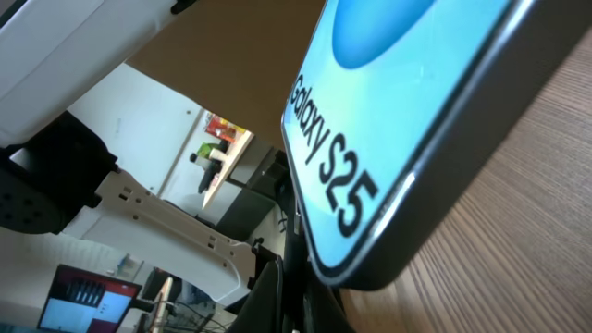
estimated depth of pixel column 476, row 252: 0.302 metres
nearer of pixel column 271, row 187 and pixel column 223, row 92: pixel column 223, row 92
pixel column 476, row 252 / pixel column 49, row 93 distance: 0.397 metres
pixel column 240, row 41 observed depth: 0.707 metres
camera proximity pixel column 49, row 93 vs pixel column 150, row 123: pixel column 49, row 93
viewer distance to pixel column 129, row 129: 2.338 metres
